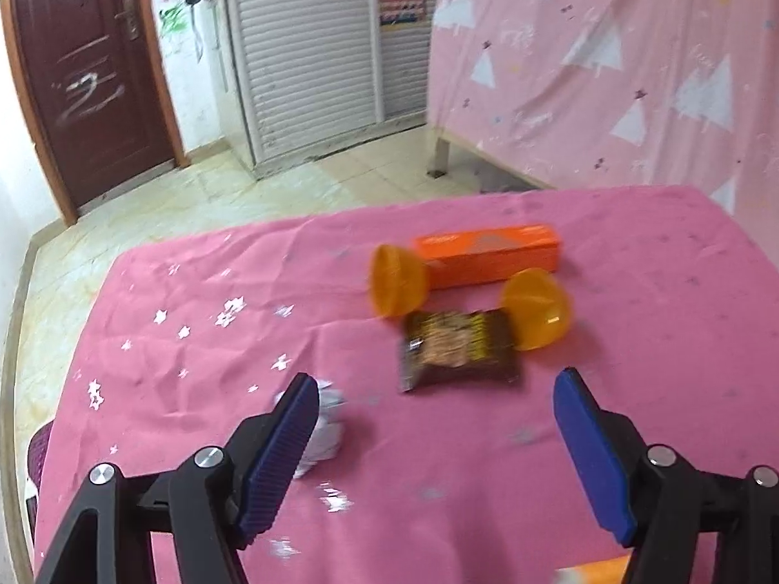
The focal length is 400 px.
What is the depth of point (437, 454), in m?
0.17
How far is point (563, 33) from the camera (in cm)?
105.0
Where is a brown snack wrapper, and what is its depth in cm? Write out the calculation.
Position in the image: (447, 346)
Edge pixels: (400, 352), (514, 343)
Apparent span = √((514 − 400)² + (352 − 343)²) = 114 px
True span ≈ 5.9 cm
Depth = focal length × true span ÷ apparent span = 400 × 5.9 ÷ 114 = 20.7 cm
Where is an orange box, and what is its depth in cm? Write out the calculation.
Position in the image: (482, 256)
Edge pixels: (485, 229), (491, 281)
Apparent span = √((491 − 485)² + (281 − 229)²) = 52 px
True span ≈ 3.3 cm
Depth = focal length × true span ÷ apparent span = 400 × 3.3 ÷ 52 = 25.4 cm
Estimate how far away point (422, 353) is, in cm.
19.6
